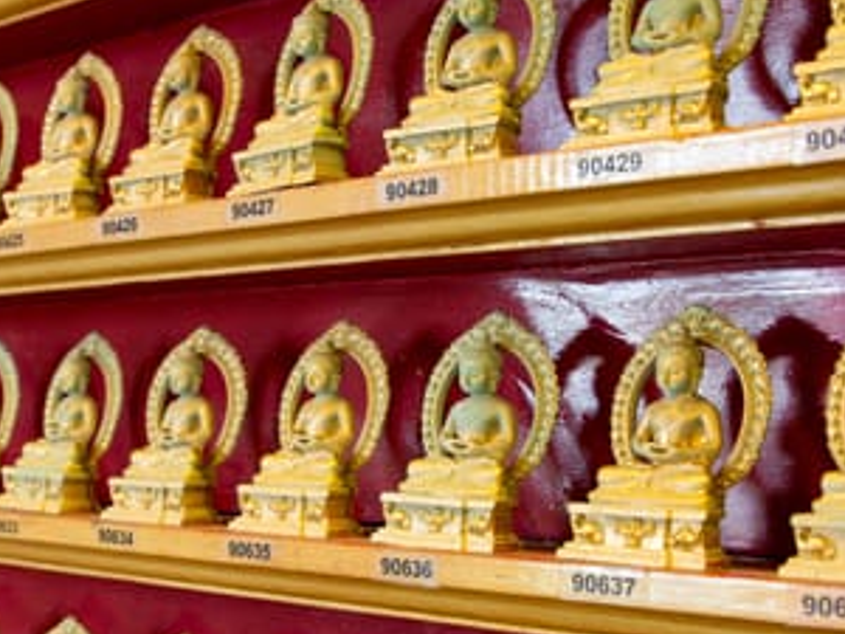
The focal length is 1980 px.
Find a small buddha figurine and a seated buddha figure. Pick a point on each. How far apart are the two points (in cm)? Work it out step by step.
Small buddha figurine: pixel (477, 71), depth: about 118.6 cm
Seated buddha figure: pixel (668, 438), depth: about 108.7 cm
Difference in the image plane: about 23.9 cm
Depth difference = 118.6 - 108.7 = 9.9 cm
Straight-line distance = sqrt(difference in the image plane^2 + depth difference^2) = sqrt(23.9^2 + 9.9^2) = 25.9 cm
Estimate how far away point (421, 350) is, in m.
1.31
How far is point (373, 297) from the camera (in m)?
1.33
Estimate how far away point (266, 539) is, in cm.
122.8
